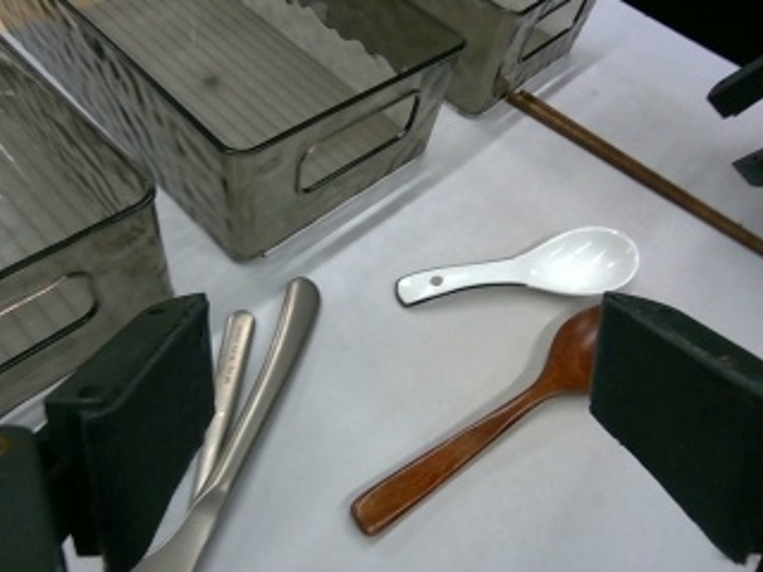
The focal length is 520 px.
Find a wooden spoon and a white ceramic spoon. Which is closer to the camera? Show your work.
Wooden spoon: at (385, 504), depth: about 20.7 cm
White ceramic spoon: at (585, 263), depth: about 28.3 cm
Comparison: 20.7 < 28.3
Answer: wooden spoon
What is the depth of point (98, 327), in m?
0.210
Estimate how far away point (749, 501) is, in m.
0.068
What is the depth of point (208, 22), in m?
0.368
